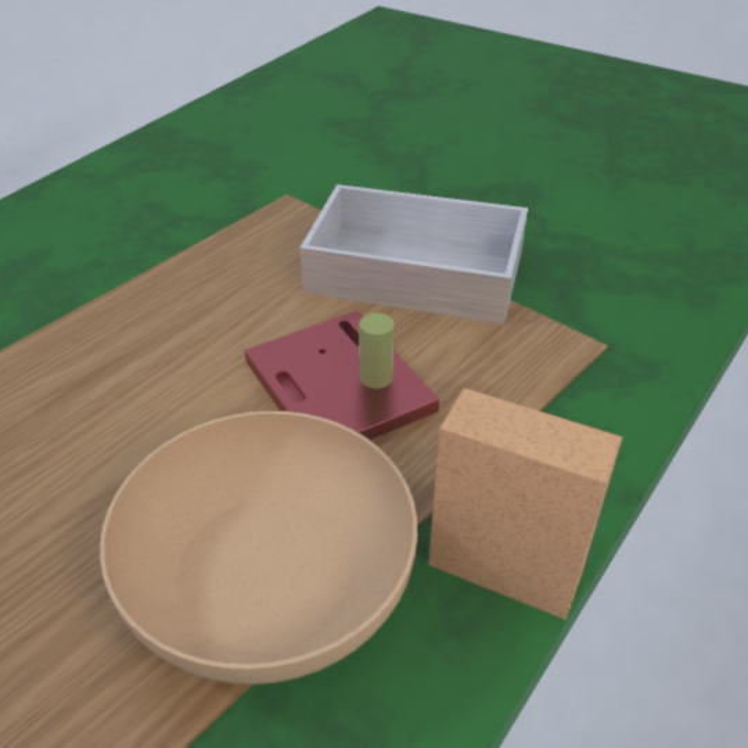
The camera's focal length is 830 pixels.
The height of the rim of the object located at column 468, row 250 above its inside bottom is 1.3 inches.
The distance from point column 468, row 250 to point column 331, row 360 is 6.5 inches.
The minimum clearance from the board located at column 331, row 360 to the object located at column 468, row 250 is 0.9 inches.
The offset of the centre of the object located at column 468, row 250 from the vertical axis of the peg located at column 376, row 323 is 5.1 inches.
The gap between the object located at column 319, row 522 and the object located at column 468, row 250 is 6.2 inches.
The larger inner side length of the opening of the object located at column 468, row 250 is 5.3 inches.
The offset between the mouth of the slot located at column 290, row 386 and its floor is 0.2 inches.
